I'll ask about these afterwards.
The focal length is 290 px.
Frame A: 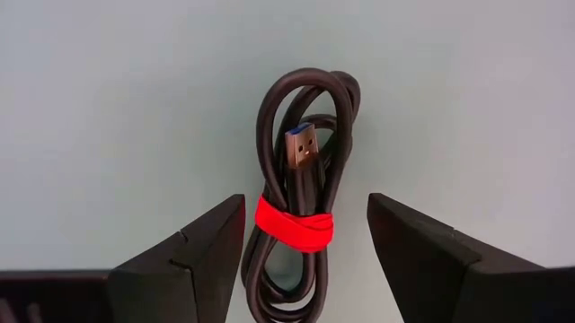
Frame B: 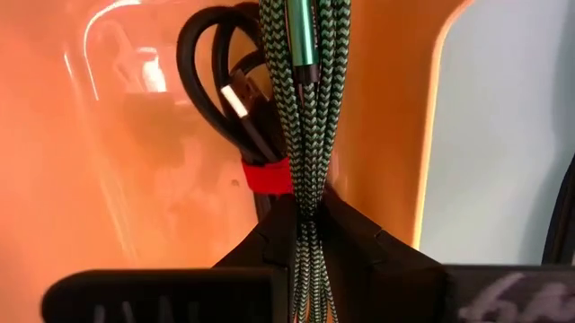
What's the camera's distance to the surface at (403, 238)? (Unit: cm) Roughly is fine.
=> 10
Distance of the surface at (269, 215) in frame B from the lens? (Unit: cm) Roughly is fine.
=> 9
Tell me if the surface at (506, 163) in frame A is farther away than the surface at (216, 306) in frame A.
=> Yes
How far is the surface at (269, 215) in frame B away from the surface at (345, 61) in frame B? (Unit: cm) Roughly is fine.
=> 5
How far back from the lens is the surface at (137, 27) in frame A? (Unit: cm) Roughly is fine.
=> 12
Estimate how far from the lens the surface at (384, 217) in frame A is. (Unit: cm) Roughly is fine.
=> 9
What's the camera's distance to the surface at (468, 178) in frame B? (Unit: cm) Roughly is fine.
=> 17
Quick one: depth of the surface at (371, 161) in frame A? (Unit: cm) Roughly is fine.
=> 13
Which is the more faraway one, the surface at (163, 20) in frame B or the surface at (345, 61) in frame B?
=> surface at (163, 20) in frame B
